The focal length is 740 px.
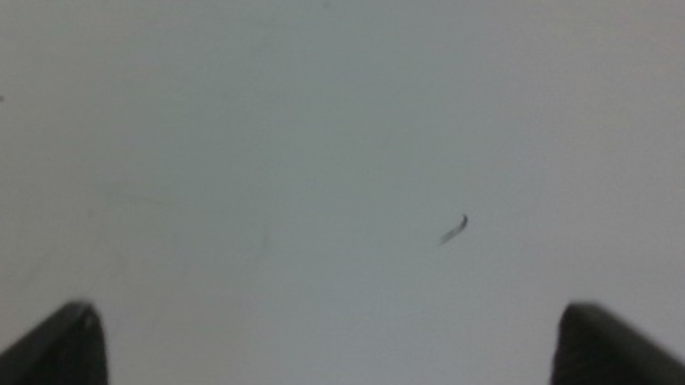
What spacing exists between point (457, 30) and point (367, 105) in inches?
3.66

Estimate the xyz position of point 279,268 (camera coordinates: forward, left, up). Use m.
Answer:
(0.277, 0.024, -0.029)

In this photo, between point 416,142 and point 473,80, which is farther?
point 473,80

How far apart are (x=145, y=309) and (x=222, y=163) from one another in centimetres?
8.1

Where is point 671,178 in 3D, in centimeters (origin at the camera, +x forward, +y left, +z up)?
(34.3, -14.6, 0.7)

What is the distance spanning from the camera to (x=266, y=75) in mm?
365

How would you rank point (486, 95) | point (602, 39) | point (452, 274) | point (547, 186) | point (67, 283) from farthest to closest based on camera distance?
point (602, 39) > point (486, 95) > point (547, 186) > point (452, 274) > point (67, 283)

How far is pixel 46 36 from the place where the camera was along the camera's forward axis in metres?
0.37

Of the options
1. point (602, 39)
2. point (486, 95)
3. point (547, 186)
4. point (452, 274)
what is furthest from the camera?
point (602, 39)

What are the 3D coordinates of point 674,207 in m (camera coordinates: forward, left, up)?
(0.329, -0.141, -0.006)

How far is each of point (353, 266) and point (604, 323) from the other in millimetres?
175

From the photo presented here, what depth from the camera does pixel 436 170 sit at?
1.075 feet

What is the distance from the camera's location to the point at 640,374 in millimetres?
96

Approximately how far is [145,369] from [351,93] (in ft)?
0.58

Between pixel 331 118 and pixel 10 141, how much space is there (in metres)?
0.14

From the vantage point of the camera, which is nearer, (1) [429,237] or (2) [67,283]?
(2) [67,283]

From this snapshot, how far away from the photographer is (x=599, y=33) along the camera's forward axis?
1.413 feet

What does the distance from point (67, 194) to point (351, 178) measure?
118 millimetres

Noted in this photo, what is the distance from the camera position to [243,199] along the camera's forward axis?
30.1 centimetres

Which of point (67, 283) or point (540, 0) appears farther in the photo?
point (540, 0)

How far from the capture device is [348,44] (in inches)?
15.48

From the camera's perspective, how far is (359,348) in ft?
0.84

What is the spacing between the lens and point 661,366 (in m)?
0.10
